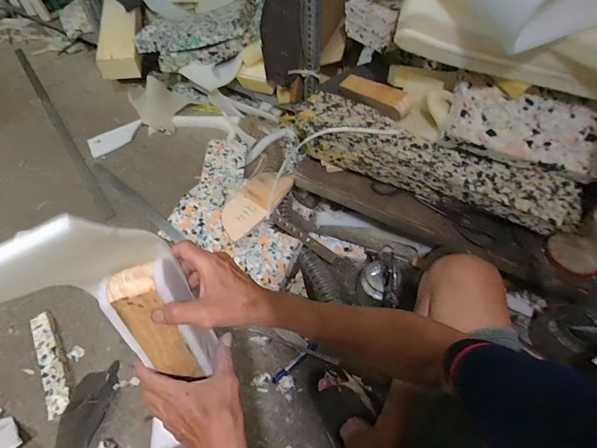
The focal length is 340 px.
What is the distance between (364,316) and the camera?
39.2cm

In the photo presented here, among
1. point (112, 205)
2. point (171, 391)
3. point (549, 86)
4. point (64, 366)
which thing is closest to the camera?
point (171, 391)

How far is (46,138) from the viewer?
54.59 inches

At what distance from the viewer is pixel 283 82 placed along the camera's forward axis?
1140mm

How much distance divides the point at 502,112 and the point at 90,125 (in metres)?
1.506

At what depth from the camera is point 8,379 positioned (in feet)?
2.731

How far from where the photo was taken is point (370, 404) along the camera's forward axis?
0.761m

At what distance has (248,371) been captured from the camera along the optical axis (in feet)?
2.730

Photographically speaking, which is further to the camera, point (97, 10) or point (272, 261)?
point (97, 10)

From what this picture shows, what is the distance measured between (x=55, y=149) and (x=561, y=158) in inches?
65.61

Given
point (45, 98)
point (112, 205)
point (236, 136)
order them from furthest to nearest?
1. point (45, 98)
2. point (236, 136)
3. point (112, 205)

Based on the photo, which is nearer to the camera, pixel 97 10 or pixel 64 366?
pixel 64 366

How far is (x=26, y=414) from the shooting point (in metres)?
0.793

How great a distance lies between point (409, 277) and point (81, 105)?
1.575 metres

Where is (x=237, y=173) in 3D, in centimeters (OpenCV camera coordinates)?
(-21.1, -17.3, 115.2)

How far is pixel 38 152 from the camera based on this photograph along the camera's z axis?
1334 millimetres

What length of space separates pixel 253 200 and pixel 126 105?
897 mm

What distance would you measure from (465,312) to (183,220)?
0.796m

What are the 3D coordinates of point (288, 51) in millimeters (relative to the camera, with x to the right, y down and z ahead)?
(-34, -542, 1046)

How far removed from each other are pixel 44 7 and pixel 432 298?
2468mm

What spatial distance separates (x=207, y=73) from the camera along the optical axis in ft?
4.163

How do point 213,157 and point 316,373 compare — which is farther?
point 213,157

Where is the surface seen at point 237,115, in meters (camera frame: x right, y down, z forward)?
(-0.251, -0.448, 1.370)
